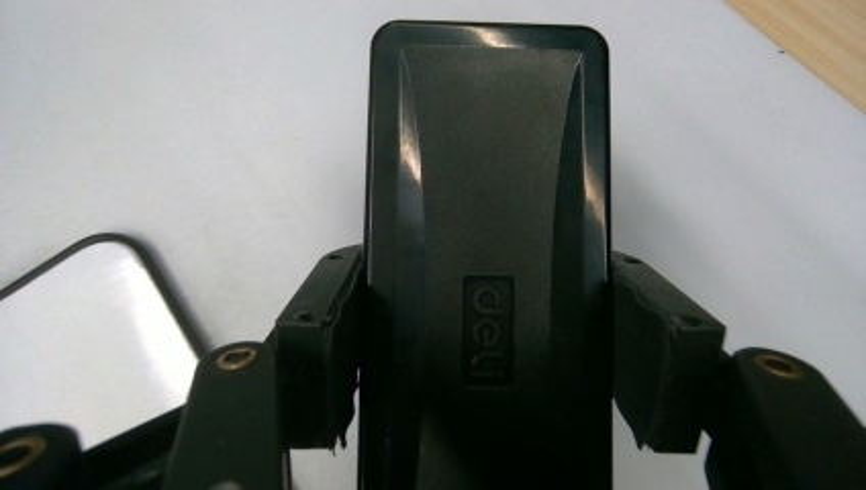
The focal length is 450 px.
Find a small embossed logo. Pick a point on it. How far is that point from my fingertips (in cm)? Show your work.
Where the fingertips would meet: pixel (467, 270), depth ~ 11.2 cm
Small embossed logo: pixel (489, 290), depth ~ 7.5 cm
Forward = object depth - fingertip depth = 7.5 - 11.2 = -3.7 cm
Right of the fingertips ~ 0.1 cm
Down from the fingertips ~ 0.1 cm
Total distance = sqrt(forward**2 + right**2 + down**2) = sqrt((-3.7)**2 + 0.1**2 + 0.1**2) = 3.7 cm
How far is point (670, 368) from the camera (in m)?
0.062
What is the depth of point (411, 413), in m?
0.073
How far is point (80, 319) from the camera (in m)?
0.158
